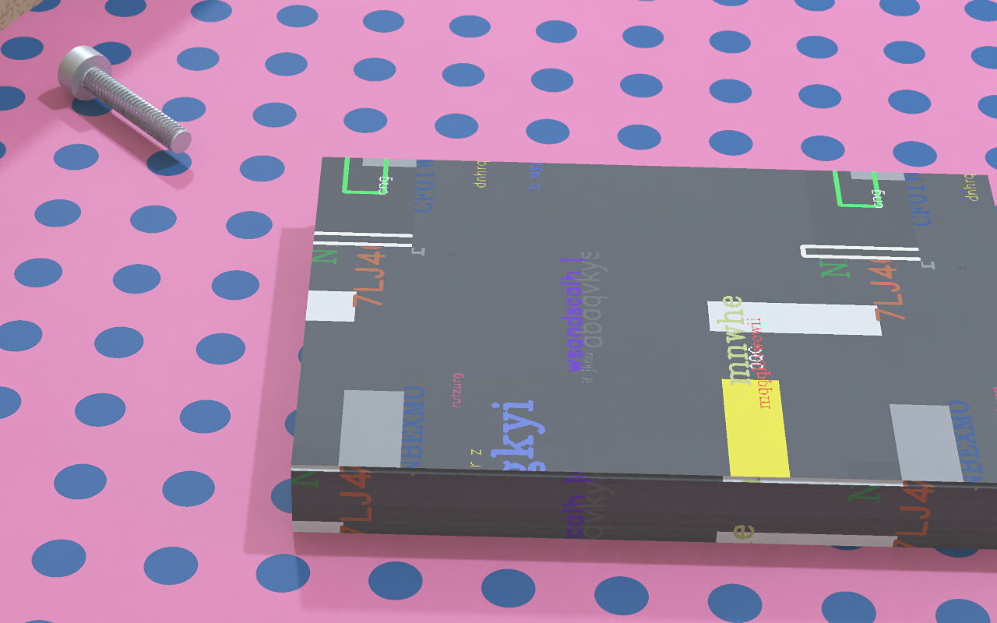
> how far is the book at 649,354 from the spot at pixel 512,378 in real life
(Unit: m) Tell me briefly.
As the crow flies, the spot at pixel 512,378 to the book at 649,354 is 0.037 m.
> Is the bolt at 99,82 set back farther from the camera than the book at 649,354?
Yes
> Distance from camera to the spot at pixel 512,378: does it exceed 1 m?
No
